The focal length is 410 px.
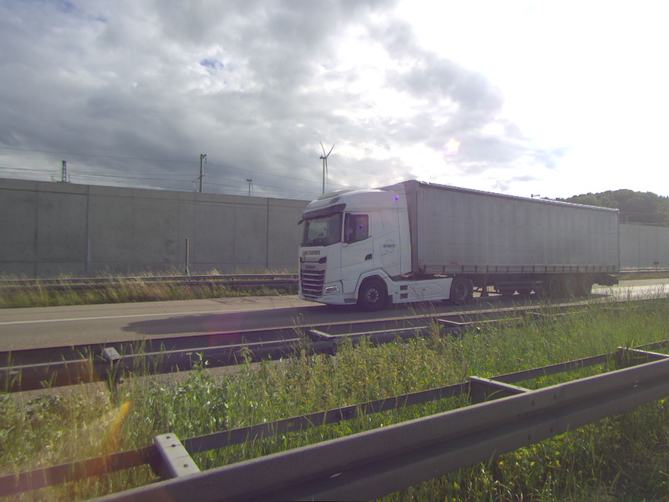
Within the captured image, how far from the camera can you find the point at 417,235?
45.0 ft

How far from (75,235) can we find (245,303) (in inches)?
485

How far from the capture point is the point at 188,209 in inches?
926

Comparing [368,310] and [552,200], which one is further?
[552,200]

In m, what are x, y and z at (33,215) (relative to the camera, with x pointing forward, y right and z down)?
(19.54, -14.66, -1.65)

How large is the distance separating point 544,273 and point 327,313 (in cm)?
1177

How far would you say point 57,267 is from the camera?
20.0 m

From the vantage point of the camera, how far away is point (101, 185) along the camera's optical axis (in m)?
21.2

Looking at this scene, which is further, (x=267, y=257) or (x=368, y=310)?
(x=267, y=257)

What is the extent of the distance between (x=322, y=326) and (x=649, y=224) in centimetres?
6237

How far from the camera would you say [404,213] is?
13.5 m

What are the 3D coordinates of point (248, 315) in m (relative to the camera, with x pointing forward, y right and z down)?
(10.93, -2.30, 1.65)

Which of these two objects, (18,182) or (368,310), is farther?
(18,182)

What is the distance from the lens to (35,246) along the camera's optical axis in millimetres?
19569

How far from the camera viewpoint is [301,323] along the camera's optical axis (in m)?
9.44

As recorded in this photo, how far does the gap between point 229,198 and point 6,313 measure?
1468 centimetres

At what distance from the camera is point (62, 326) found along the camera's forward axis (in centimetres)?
900

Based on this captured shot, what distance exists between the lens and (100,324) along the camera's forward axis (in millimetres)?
9225

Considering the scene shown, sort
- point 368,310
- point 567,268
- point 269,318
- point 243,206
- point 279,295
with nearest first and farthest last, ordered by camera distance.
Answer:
point 269,318
point 368,310
point 279,295
point 567,268
point 243,206

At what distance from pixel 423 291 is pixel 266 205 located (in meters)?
14.8

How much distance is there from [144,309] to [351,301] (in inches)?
268

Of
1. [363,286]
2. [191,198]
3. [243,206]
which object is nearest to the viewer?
[363,286]

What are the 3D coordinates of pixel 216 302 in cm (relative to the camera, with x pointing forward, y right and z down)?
(1422, -412, 172)
